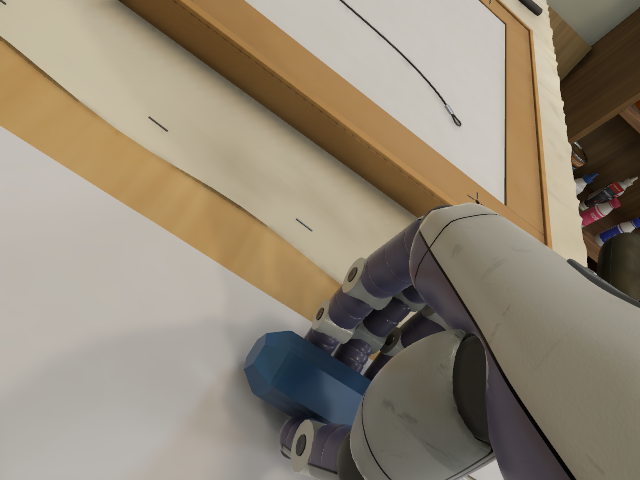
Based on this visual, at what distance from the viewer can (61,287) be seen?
16.8cm

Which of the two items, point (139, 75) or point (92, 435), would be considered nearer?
point (92, 435)

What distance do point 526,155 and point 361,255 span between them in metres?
0.23

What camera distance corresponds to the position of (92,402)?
15.6cm

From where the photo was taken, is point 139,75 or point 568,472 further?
point 139,75

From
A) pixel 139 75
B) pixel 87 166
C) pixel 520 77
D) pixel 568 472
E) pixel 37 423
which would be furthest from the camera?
pixel 520 77

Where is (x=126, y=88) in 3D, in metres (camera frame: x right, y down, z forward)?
(-0.097, -0.076, 0.227)

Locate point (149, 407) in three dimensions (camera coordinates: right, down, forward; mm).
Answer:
(-62, 61, 165)

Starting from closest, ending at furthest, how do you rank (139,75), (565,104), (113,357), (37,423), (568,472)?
(568,472), (37,423), (113,357), (139,75), (565,104)

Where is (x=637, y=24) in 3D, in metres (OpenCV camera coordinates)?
(0.949, -0.644, 1.358)

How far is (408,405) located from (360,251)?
6.61 inches

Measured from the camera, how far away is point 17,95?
0.19m

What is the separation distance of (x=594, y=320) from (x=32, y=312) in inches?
6.66

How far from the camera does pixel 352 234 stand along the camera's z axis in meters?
0.27

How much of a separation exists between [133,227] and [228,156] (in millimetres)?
69

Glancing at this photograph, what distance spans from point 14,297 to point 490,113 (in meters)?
0.38

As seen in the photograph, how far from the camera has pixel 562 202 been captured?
450mm

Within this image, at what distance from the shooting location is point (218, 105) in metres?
0.26

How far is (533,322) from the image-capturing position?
3.28 inches

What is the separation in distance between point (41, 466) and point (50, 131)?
132 millimetres

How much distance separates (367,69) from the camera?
325 mm

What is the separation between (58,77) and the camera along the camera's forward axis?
8.17 inches

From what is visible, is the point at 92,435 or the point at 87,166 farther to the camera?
the point at 87,166
